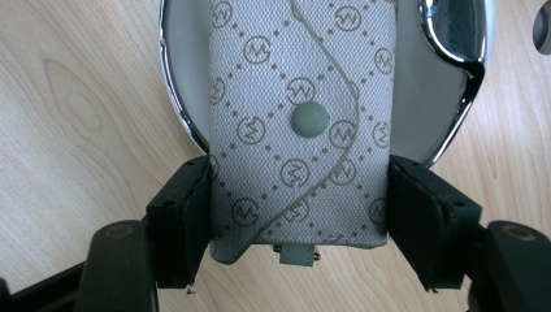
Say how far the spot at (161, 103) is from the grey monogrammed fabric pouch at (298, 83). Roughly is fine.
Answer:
13 cm
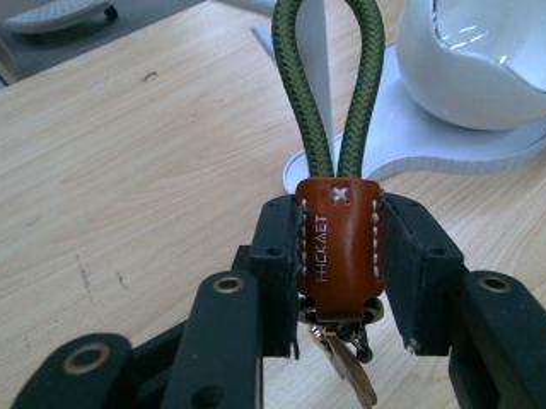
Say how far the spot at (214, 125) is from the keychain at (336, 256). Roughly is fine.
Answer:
27 cm
